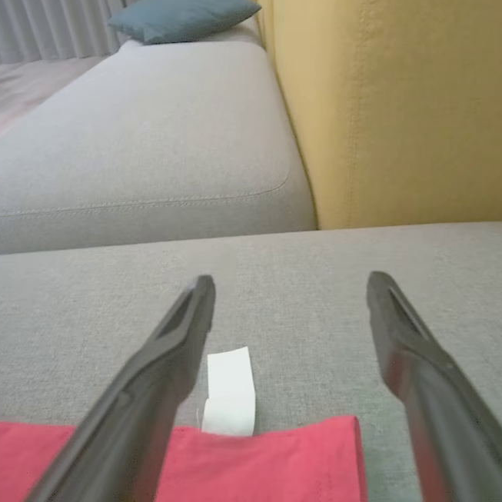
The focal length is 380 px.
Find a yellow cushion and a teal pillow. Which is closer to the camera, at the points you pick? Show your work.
Yellow cushion: pixel (450, 45), depth: about 35.0 cm
Teal pillow: pixel (181, 16), depth: about 135.1 cm
Depths: 35.0 < 135.1
Answer: yellow cushion
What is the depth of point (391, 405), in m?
0.206
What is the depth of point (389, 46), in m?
0.355
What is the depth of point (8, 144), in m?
0.601
